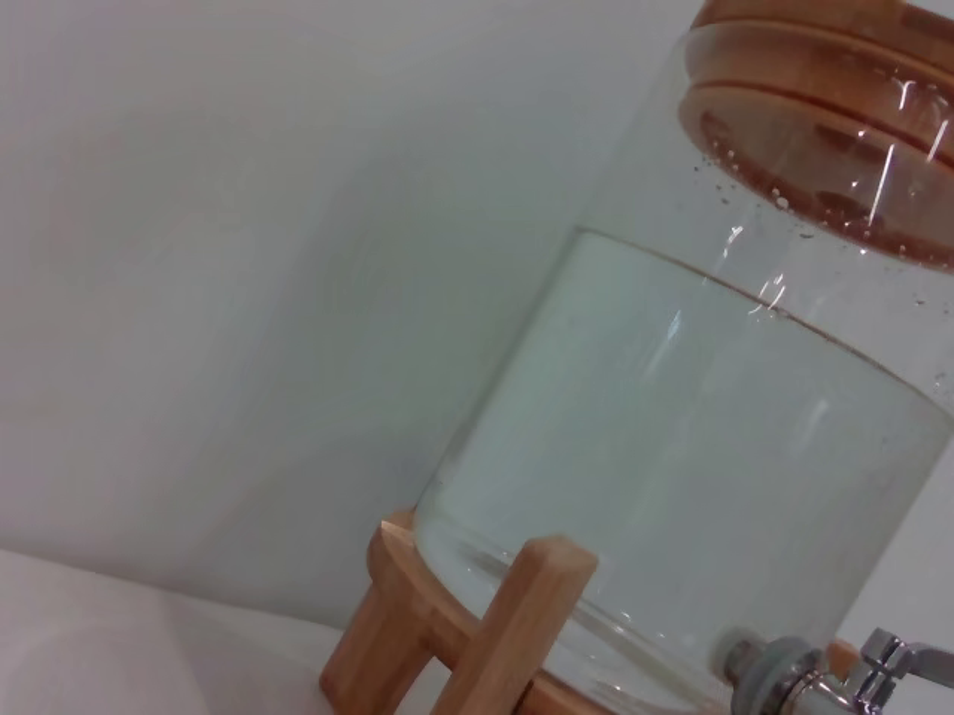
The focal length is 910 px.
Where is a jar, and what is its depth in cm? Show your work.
Pixel: (720, 398)
Edge pixels: (569, 246), (937, 454)
Size in pixels = sqrt((937 - 569)^2 + (454 - 246)^2) = 423 px
Real size: about 13.3 cm
Depth = focal length * real size / size in pixels = 910 * 13.3 / 423 = 28.6 cm
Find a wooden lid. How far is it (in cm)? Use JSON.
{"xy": [820, 100], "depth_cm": 27.0}
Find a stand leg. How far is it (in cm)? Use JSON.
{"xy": [382, 654], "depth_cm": 39.2}
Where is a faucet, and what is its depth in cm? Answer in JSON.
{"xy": [780, 677], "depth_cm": 27.2}
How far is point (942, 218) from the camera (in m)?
0.274
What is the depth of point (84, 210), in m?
0.384
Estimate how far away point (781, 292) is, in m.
0.269
